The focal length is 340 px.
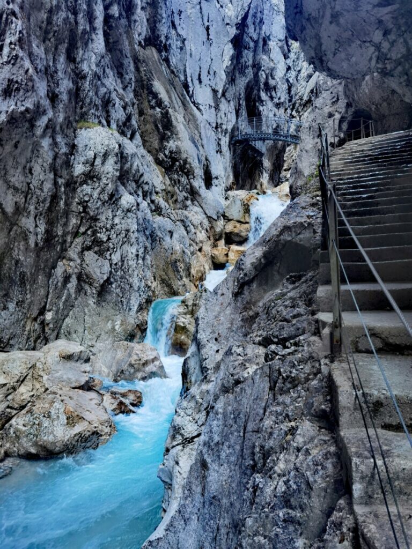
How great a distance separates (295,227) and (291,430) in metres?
3.29

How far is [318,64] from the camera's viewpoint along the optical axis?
866 centimetres

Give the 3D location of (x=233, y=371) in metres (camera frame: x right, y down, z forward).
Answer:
(0.26, 0.91, 3.19)

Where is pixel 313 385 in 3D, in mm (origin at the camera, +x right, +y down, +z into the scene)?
(751, 774, 2375)

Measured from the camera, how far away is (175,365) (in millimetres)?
12602

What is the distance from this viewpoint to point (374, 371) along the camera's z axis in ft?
7.15

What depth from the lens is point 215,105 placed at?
26094 millimetres

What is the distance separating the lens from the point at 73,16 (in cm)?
1445

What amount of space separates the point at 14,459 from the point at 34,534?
6.75 feet

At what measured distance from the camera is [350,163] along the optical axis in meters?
7.74

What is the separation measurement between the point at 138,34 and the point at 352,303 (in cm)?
2280

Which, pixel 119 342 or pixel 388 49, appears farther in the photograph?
pixel 119 342

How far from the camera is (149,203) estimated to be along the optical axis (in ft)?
58.2

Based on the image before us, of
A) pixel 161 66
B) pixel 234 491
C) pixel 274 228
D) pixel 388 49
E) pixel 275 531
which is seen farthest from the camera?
pixel 161 66

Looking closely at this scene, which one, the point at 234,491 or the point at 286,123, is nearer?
the point at 234,491

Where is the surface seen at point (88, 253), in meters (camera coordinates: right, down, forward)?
(-4.81, -0.84, 13.89)

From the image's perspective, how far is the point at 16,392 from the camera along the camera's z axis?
825 centimetres

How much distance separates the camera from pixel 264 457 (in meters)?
2.29

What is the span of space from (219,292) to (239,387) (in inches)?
101

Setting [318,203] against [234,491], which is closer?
[234,491]

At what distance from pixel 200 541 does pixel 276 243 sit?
141 inches

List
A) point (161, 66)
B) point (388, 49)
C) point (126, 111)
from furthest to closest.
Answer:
point (161, 66)
point (126, 111)
point (388, 49)

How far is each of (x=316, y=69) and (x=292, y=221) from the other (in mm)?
6380
